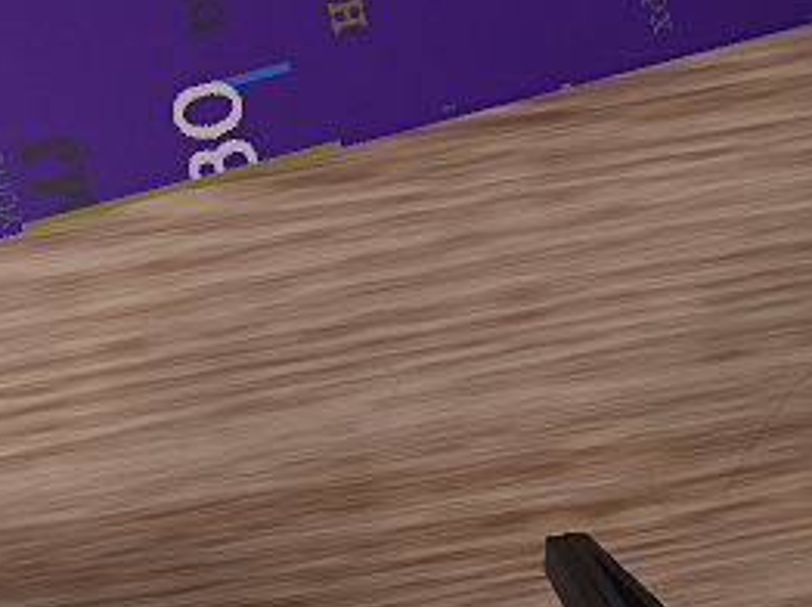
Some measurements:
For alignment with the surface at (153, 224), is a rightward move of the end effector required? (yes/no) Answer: no
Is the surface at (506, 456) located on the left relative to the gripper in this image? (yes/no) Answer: no
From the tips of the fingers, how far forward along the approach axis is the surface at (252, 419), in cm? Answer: It's 2.7 cm.
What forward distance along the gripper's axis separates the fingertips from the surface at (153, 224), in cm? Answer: Roughly 2.8 cm ahead of the tips.
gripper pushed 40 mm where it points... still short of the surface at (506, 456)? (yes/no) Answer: no
